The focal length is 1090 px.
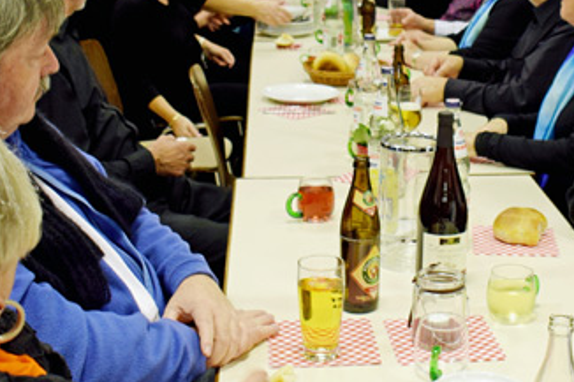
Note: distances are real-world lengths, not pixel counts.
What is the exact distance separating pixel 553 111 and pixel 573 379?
1.87m

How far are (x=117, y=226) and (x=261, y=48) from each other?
2.88 meters

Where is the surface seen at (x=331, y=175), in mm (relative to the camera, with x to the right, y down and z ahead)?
(120, -42, 2902)

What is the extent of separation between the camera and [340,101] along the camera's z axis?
12.6ft

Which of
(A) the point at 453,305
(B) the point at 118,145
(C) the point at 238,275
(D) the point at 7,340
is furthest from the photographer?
(B) the point at 118,145

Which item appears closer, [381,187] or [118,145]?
[381,187]

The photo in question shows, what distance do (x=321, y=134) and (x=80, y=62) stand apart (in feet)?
2.48

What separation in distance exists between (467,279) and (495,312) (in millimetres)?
201

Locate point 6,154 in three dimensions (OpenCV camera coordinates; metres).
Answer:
(-0.31, -0.04, 1.26)

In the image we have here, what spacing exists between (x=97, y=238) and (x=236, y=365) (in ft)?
1.40

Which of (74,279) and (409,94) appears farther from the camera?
(409,94)

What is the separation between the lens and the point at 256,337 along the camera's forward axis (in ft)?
6.25

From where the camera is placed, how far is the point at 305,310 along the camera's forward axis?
6.02ft

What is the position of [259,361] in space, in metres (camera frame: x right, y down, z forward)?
(-0.04, 0.28, 1.86)

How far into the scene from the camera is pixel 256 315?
195 cm

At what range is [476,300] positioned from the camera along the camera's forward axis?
6.79ft

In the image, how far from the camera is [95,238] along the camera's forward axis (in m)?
2.11

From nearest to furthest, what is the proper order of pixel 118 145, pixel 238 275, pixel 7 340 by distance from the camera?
1. pixel 7 340
2. pixel 238 275
3. pixel 118 145

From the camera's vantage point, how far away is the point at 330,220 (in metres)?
2.50

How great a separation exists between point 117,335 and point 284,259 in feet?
1.71

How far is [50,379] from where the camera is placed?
48.8 inches

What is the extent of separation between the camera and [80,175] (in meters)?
2.24
